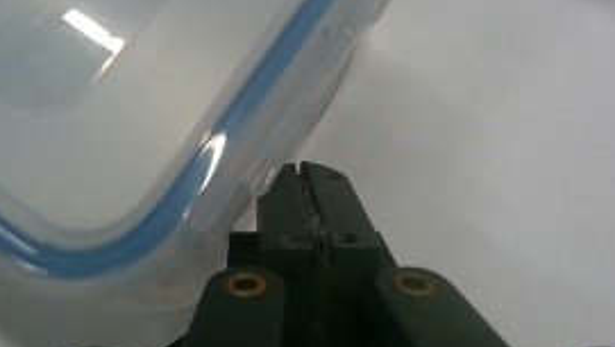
Which sits closer to the camera, the container at x=57, y=51 or the spot at x=1, y=323, in this frame?
Answer: The spot at x=1, y=323.
What's the distance to the spot at x=597, y=19 from the camera position?
Answer: 7.1 inches.
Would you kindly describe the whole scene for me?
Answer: A clear plastic container with a blue seal fills the upper left of the view, resting on a plain white surface. A dark gripper reaches in from the bottom, with its jaws together beside the container's edge. The rest of the surface on the right looks empty.
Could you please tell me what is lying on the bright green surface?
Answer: The surface is actually white; a plastic container is on it.
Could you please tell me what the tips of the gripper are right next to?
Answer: The edge of the clear plastic container.
Give me the range from the camera to the spot at x=368, y=189.
Answer: 6.0 inches.
